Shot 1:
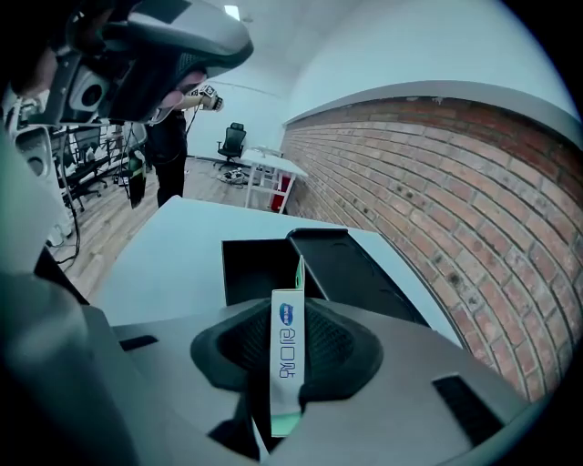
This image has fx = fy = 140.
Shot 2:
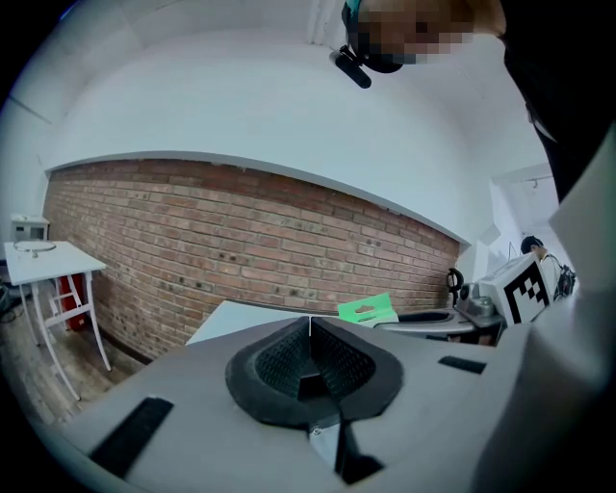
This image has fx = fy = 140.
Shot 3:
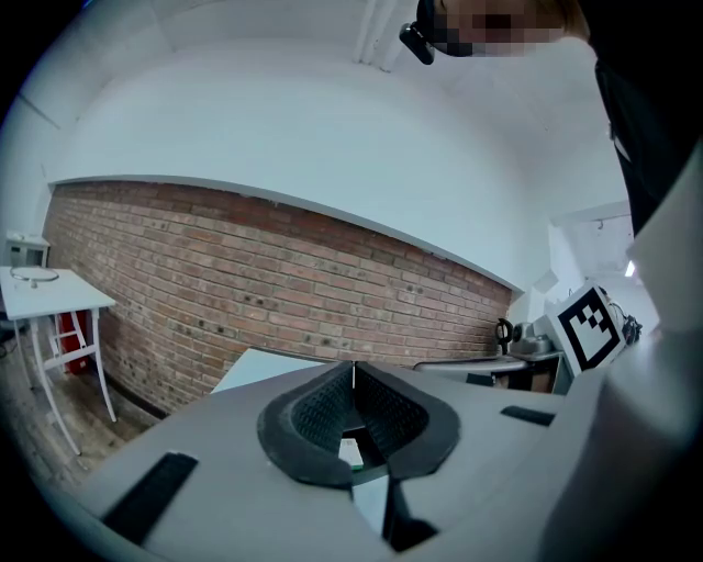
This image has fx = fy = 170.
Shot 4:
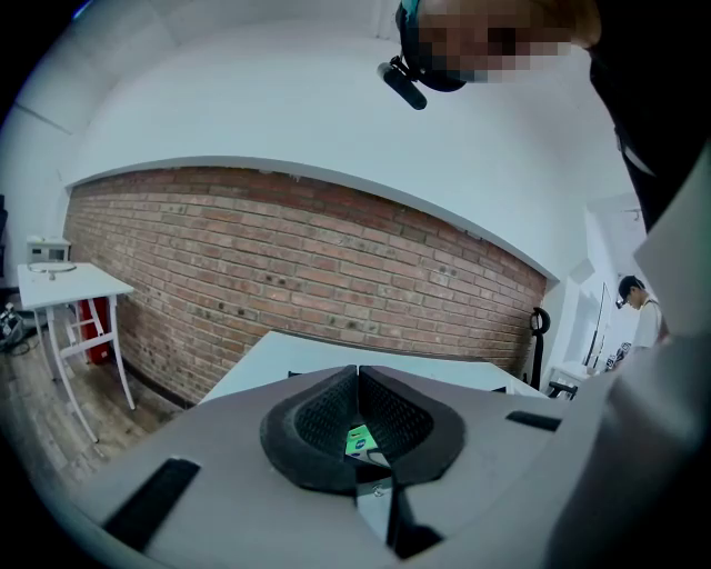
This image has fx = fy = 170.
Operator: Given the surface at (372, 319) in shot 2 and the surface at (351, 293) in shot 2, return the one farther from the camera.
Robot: The surface at (351, 293) in shot 2
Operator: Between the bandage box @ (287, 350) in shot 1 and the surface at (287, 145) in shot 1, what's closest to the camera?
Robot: The bandage box @ (287, 350) in shot 1
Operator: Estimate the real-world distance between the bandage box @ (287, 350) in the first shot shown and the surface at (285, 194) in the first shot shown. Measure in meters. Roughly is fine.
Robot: Roughly 1.22 meters
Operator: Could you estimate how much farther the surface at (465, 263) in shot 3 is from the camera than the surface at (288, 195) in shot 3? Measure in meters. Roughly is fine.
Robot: Roughly 0.27 meters
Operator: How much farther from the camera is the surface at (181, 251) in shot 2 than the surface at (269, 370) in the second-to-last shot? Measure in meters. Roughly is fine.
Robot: 0.08 meters
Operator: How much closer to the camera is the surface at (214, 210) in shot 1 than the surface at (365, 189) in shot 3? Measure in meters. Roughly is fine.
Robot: 0.35 meters
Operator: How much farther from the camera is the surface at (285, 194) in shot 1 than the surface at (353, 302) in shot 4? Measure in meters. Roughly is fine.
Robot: 0.51 meters
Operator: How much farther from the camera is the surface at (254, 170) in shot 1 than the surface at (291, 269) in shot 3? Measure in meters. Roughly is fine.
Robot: 0.37 meters
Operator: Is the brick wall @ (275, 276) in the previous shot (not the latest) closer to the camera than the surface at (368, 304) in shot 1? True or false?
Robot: False
